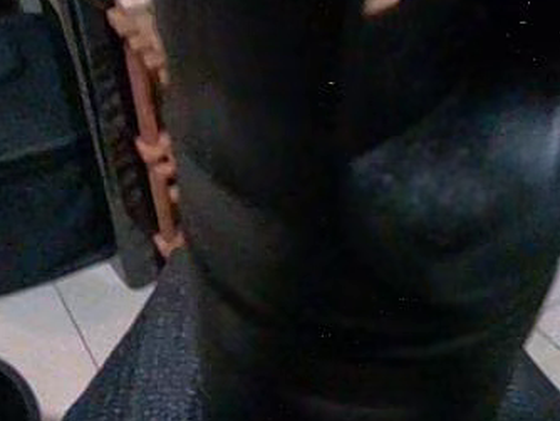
The straight-line distance between the surface at 109,302 and the surface at 108,67 is 15.2 in.
Looking at the surface at 181,408 and the surface at 158,176, the camera sits closer to the surface at 181,408.
In this photo, of the surface at 109,302 and the surface at 155,384, the one closer to the camera is the surface at 155,384.
The z-distance from the camera to the surface at 31,309 is 40.8 in.
The vector from the surface at 181,408 to the surface at 158,176 has a length of 34.1 in.
The estimated depth of the surface at 108,67 from the camera is 32.6 in.
The direct distance between the surface at 155,384 and the surface at 56,265 works out to 41.6 in.
